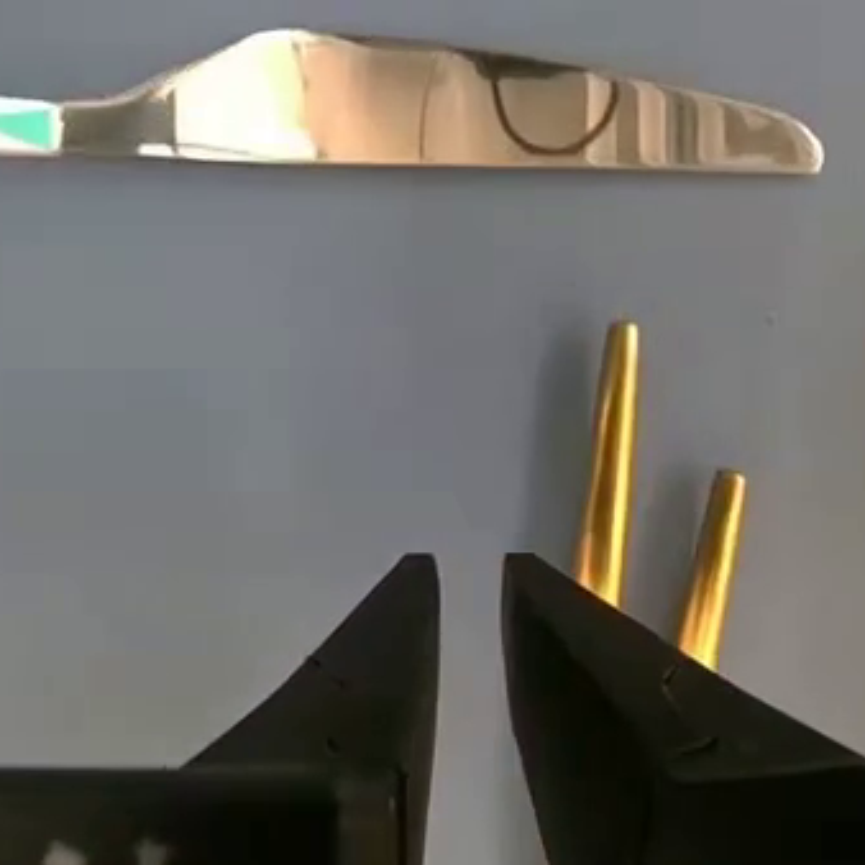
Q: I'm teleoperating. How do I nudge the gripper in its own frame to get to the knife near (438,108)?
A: 0.6 centimeters to the left, 6.1 centimeters up and 3.3 centimeters forward
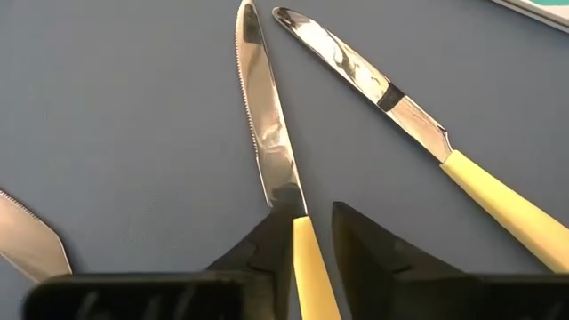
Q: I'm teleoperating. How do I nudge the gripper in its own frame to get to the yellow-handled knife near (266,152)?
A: 1.9 centimeters to the left, 1.8 centimeters up and 2.0 centimeters forward
